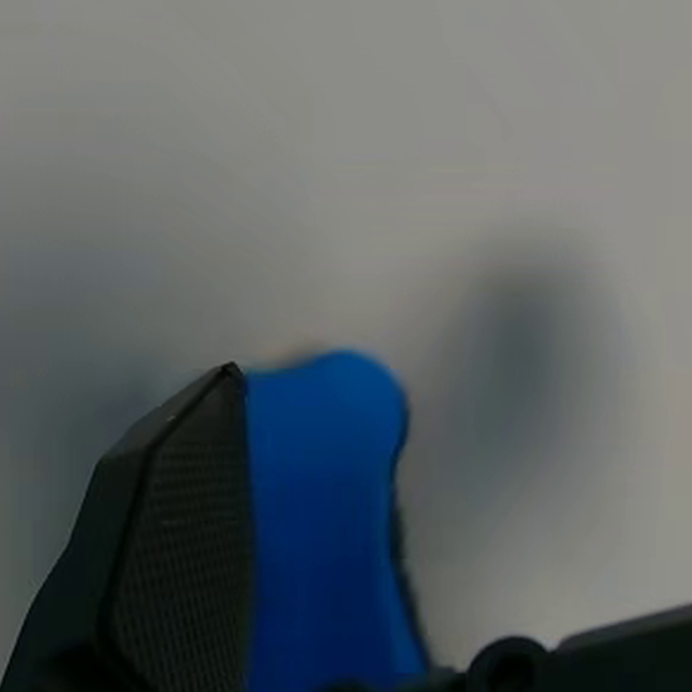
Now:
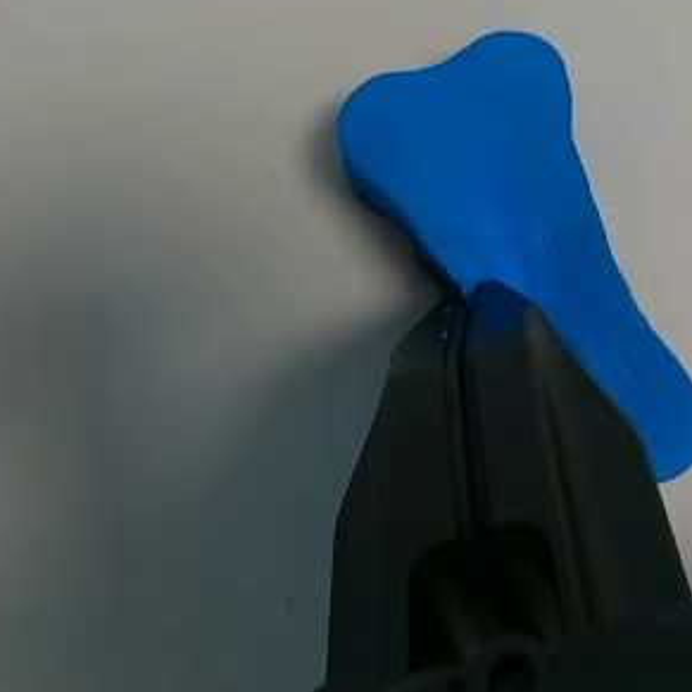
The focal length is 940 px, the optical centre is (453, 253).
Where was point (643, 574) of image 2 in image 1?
on the gripper
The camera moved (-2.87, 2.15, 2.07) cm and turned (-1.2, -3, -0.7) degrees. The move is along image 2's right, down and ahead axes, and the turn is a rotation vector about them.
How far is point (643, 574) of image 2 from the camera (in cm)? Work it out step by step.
Same point in image 1: it moves with the camera, so can't triangulate
Depth by eye ≈ 8.0 cm
